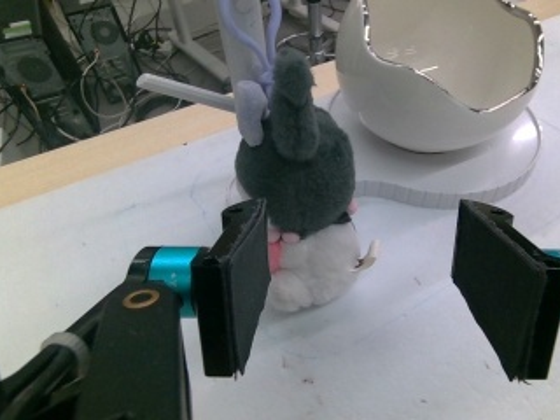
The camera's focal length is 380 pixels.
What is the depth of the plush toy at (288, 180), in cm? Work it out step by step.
True size ~ 5.2 cm
Endpoints: (242, 192), (352, 164)
Size in the image = sqrt((352 - 242)**2 + (192 - 164)**2) = 114 px
Depth = focal length * true size / size in the image = 380 * 5.2 / 114 = 17.3 cm
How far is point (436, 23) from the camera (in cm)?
28.7
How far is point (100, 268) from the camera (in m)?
0.233
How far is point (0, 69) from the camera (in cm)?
107.3
